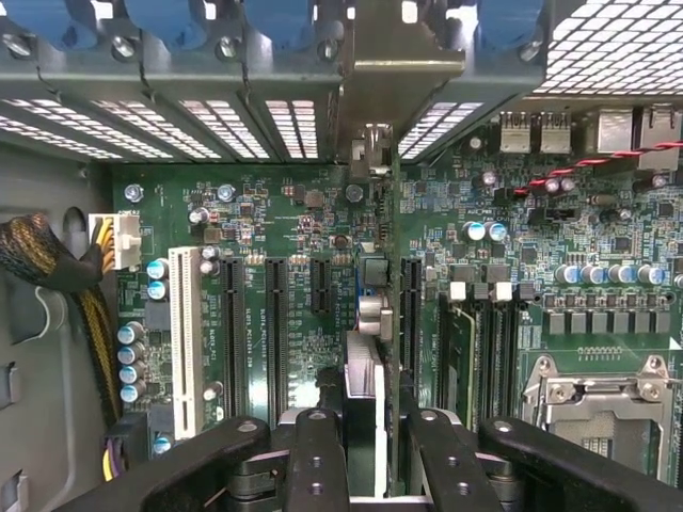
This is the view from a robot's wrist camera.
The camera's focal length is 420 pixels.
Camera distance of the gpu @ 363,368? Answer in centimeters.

Roughly 13.0 centimeters from the viewpoint.

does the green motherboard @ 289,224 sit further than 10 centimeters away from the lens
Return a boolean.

true

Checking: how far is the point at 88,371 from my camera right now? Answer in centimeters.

It's roughly 18.2 centimeters from the lens.

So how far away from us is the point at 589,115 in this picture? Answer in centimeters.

Around 17.3 centimeters.

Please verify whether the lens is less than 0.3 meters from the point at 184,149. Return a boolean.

true

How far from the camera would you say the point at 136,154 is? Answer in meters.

Its depth is about 0.167 meters.

